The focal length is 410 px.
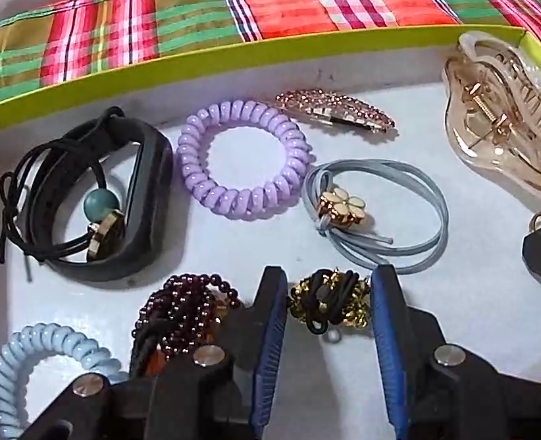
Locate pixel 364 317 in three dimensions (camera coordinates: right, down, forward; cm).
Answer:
(2.9, 3.2, 12.4)

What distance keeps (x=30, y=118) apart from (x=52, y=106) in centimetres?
1.2

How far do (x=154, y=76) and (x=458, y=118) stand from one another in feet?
0.422

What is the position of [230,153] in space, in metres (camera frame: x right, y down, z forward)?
(-0.016, -0.026, 0.158)

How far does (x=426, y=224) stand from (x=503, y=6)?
0.207 m

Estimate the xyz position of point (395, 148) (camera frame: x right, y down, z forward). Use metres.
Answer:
(0.053, -0.030, 0.163)

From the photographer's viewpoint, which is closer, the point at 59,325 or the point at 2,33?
the point at 59,325

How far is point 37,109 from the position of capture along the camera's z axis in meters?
0.139

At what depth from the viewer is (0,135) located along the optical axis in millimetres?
140

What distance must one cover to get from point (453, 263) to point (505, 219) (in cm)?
3.5

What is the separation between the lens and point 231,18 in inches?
7.66

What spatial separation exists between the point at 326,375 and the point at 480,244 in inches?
3.09

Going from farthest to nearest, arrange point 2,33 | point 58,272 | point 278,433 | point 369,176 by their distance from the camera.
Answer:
1. point 2,33
2. point 369,176
3. point 58,272
4. point 278,433

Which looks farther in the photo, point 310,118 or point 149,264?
point 310,118

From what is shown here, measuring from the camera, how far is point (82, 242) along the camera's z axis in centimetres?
12.3

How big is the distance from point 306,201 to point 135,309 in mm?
71

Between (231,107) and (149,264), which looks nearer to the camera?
(149,264)

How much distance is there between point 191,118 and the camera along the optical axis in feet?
0.518

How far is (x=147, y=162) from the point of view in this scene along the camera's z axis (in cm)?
13.4

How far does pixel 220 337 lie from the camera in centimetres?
9.3

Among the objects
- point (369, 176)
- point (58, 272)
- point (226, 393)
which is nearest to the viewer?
point (226, 393)

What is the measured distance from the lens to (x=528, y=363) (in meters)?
0.120

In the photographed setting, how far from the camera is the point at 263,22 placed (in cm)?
19.4
